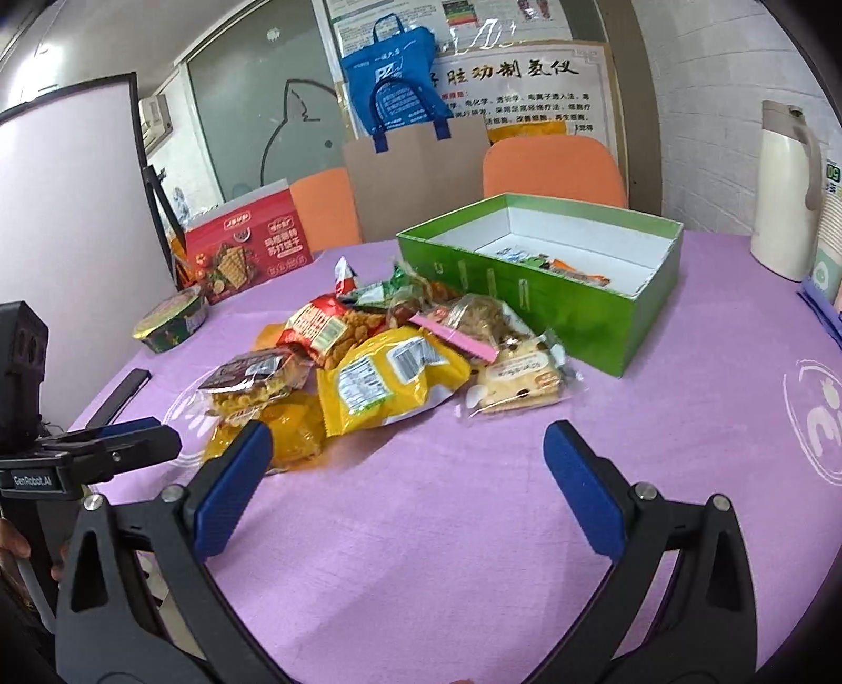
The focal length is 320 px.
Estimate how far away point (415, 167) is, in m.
0.804
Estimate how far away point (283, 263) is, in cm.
56.3
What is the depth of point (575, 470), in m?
0.082
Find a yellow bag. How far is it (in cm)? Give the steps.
Location: (390, 379)
Edges: (319, 401), (456, 352)
Span in the image = sqrt((456 - 319)**2 + (401 - 352)**2) = 145 px
Actual span ~ 10.2 cm
Distance = focal length * actual span / span in the image = 320 * 10.2 / 145 = 22.5 cm
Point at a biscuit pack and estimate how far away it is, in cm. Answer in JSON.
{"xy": [519, 382], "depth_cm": 21.0}
